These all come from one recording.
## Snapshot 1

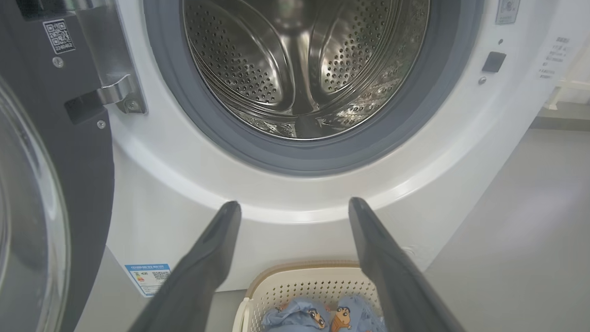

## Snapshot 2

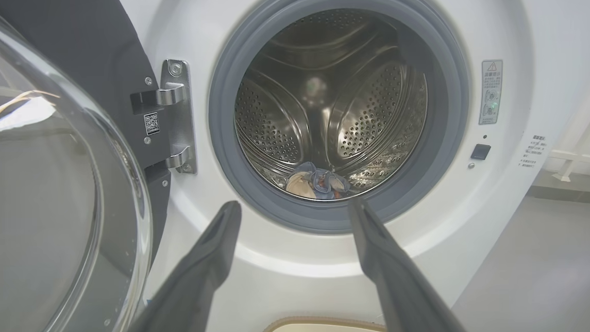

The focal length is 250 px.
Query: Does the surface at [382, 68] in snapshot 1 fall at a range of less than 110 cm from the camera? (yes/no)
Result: yes
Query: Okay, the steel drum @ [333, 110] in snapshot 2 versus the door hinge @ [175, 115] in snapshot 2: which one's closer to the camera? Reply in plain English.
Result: The door hinge is closest.
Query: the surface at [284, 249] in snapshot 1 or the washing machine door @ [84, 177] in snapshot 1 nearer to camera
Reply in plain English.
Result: The washing machine door @ [84, 177] in snapshot 1 is nearer.
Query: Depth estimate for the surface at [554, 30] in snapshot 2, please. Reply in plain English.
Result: Roughly 25.9 cm from the viewpoint.
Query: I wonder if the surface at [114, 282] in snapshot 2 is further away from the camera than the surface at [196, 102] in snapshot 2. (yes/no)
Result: no
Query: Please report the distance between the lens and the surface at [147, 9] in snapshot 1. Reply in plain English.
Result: 21.7 cm.
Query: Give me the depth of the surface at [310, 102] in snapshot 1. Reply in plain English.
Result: It's about 64.9 cm away.
